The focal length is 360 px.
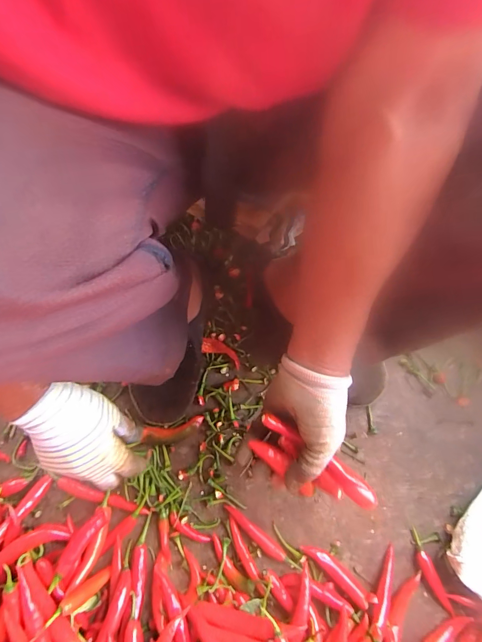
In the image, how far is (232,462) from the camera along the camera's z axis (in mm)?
499

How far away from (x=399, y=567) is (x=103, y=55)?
1.925 ft

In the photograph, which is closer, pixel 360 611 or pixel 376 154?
pixel 376 154

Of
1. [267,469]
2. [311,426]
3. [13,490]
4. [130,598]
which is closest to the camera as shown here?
[311,426]

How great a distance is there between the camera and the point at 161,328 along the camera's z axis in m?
0.403

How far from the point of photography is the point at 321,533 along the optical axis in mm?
471

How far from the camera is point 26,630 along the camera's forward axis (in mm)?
372

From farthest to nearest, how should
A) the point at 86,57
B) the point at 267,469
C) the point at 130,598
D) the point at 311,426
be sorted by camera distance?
1. the point at 130,598
2. the point at 267,469
3. the point at 311,426
4. the point at 86,57

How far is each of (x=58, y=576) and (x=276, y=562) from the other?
0.261 m

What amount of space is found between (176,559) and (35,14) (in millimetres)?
536

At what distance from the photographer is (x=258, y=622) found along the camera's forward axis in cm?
40.2

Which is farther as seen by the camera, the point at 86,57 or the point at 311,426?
the point at 311,426

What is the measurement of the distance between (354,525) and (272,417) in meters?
0.232

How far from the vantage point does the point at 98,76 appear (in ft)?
0.599

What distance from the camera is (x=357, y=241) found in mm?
254

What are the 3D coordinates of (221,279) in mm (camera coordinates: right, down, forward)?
(-31, -64, 551)

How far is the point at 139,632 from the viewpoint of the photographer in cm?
40.4

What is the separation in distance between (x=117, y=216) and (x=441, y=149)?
200mm

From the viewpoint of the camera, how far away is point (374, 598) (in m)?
0.427

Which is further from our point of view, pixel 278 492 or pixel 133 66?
pixel 278 492

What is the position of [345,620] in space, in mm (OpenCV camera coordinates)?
(119, 339, 407)

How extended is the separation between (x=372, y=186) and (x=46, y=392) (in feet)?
1.096

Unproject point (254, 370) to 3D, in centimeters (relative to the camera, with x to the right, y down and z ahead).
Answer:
(2.1, 7.5, 54.3)
